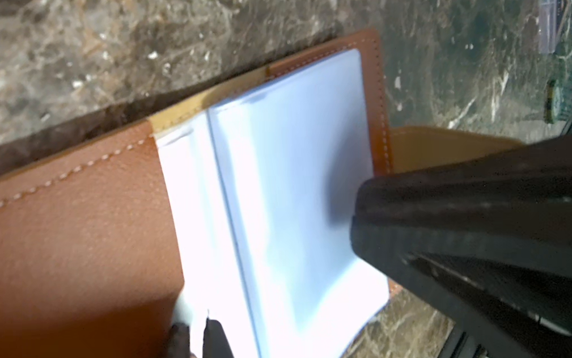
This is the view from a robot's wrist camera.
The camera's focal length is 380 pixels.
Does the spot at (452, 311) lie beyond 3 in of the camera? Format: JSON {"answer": true}
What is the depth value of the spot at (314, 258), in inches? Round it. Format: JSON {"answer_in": 5}
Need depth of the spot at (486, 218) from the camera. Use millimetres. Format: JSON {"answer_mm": 113}
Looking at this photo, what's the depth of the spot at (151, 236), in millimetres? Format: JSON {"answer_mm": 88}
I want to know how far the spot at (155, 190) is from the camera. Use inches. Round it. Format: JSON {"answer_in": 3}
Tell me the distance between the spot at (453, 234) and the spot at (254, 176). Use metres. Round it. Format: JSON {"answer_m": 0.05}
